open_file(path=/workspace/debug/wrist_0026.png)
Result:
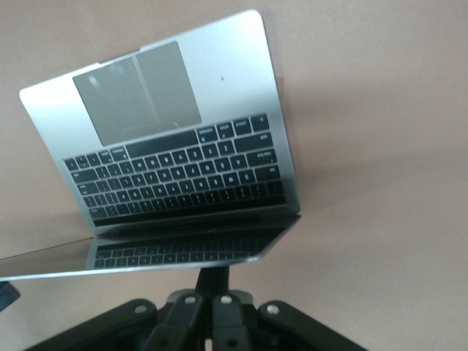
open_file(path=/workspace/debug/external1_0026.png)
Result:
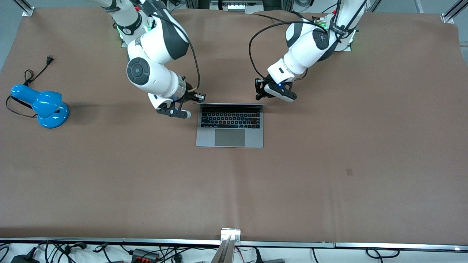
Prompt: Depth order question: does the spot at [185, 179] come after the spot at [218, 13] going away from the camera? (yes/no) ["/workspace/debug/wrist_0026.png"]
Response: Yes.

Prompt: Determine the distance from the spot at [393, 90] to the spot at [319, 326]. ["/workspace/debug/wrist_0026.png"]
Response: 23.8 centimeters.

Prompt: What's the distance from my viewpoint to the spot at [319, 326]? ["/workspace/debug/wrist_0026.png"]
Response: 10.0 centimeters.

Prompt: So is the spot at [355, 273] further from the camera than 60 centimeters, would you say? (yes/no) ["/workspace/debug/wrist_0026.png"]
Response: No.

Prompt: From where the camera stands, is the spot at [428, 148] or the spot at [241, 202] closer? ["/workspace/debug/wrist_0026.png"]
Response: The spot at [428, 148].

